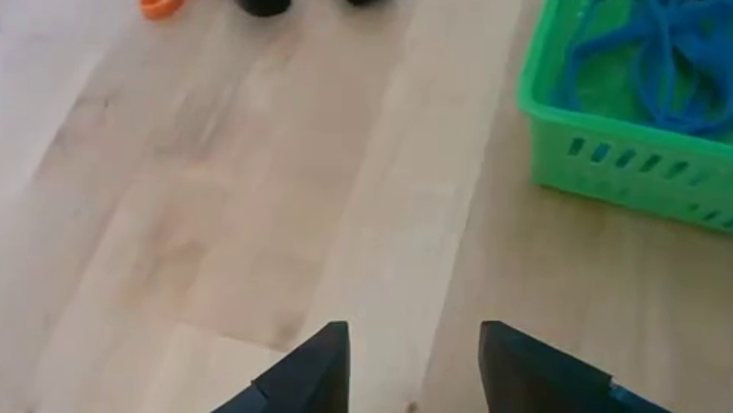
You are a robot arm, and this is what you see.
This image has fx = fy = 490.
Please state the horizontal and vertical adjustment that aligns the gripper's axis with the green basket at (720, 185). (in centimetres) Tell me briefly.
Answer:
The offset is 8.9 cm right and 3.0 cm up.
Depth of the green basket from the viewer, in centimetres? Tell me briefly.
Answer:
13.7 cm or so.
